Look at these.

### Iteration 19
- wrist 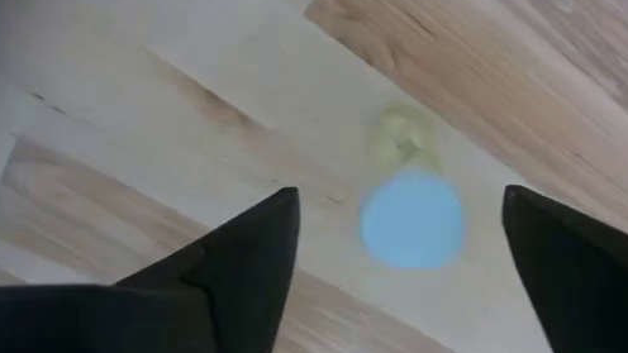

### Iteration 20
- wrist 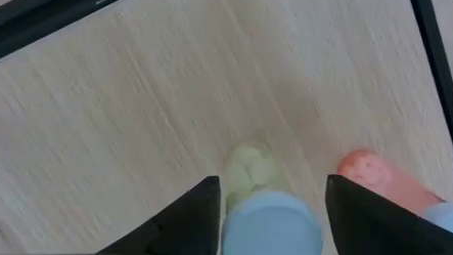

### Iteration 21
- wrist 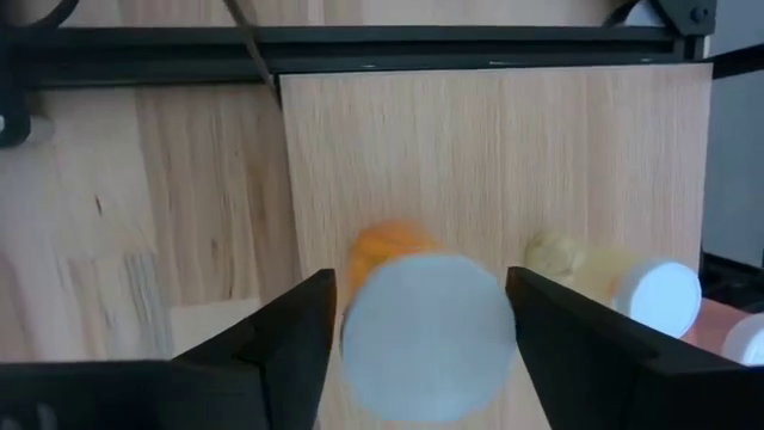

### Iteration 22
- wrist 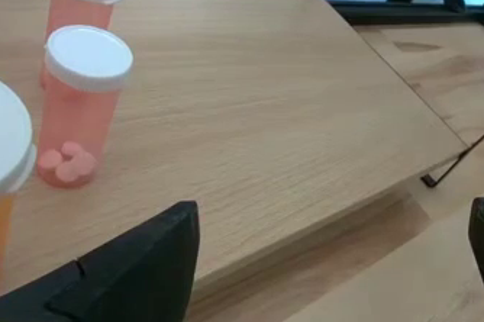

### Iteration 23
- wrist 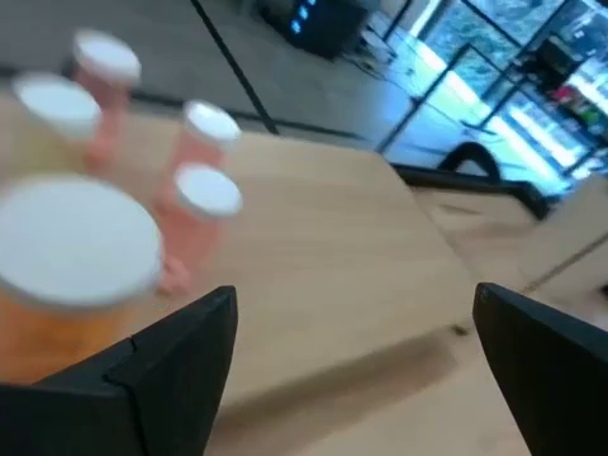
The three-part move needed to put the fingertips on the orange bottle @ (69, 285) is 68 mm left, 11 mm up and 12 mm back.
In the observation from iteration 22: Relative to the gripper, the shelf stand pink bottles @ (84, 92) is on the left.
